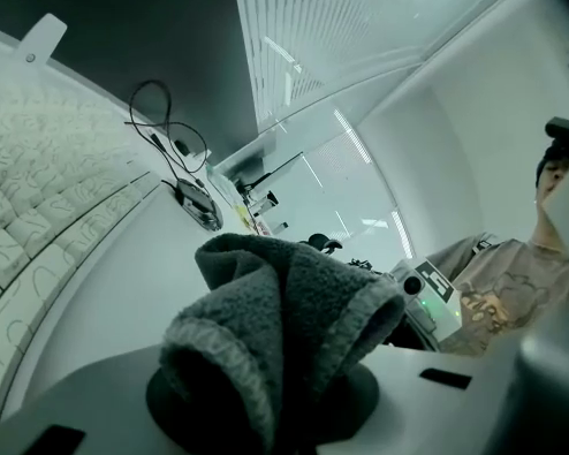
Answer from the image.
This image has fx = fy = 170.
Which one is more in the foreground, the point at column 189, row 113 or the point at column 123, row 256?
The point at column 123, row 256 is in front.
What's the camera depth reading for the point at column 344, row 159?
The depth is 208.8 cm.
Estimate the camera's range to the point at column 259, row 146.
93.3 cm from the camera.
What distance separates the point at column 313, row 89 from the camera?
Roughly 65.2 cm.
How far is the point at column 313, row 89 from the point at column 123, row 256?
Roughly 86.5 cm in a straight line.
